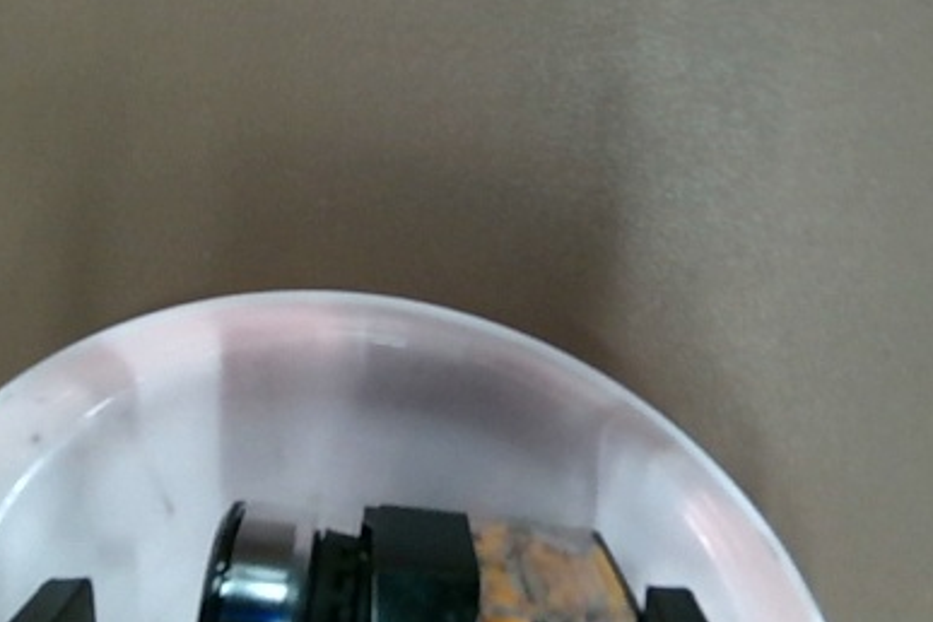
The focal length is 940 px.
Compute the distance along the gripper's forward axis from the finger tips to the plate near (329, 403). Roughly 1.3 cm ahead of the tips.
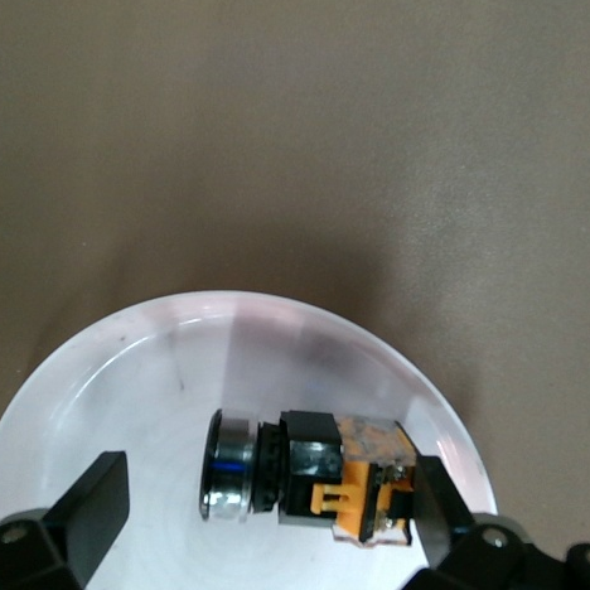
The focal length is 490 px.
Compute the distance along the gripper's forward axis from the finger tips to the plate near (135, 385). Roughly 2.1 cm ahead of the tips.
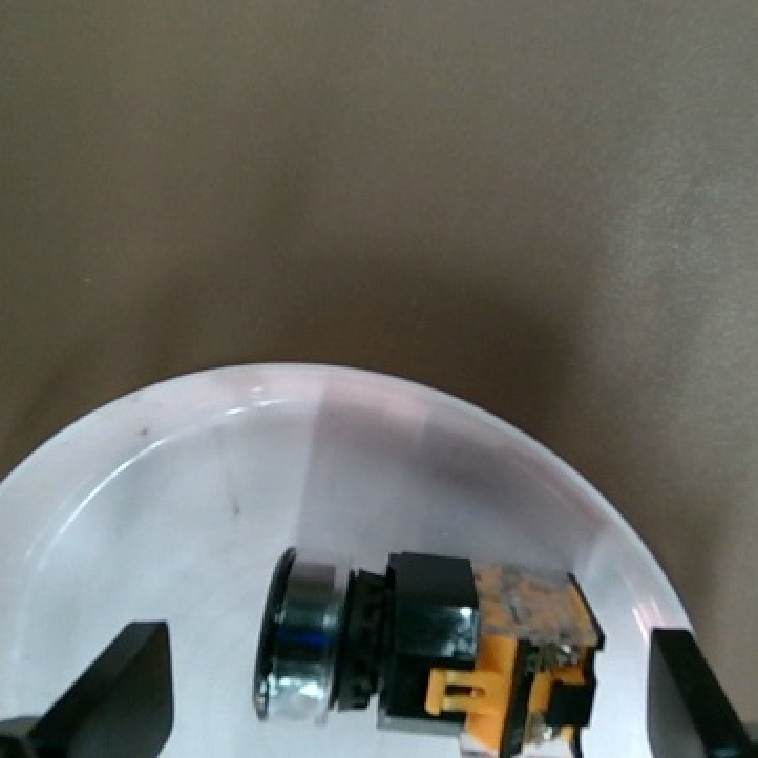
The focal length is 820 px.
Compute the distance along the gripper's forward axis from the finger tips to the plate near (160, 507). Roughly 3.2 cm ahead of the tips.
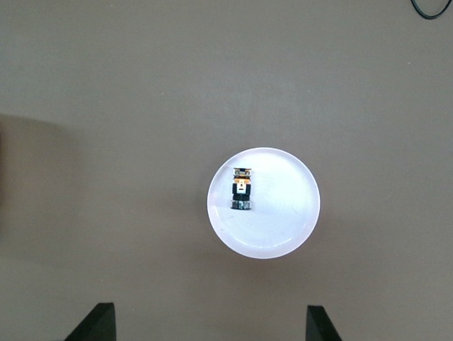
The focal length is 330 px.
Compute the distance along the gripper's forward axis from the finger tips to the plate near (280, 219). Roughly 38.9 cm ahead of the tips.
